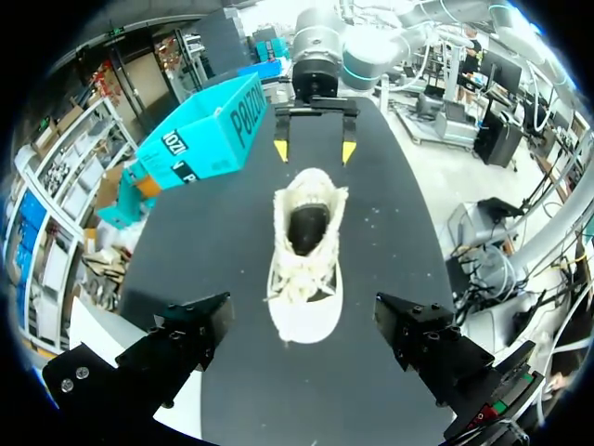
How far from the camera would you say the surface at (180,235) is?

approximately 368 mm

What depth would a depth sensor at the camera report for the surface at (376,111)?

approximately 526 mm

How far from the camera would you say the surface at (267,215) is?

approximately 354 mm

Work out which of the surface at (149,229) and the surface at (144,195) is closer to the camera.

the surface at (149,229)

I'd like the distance from the camera to the surface at (205,140).

approximately 359 mm

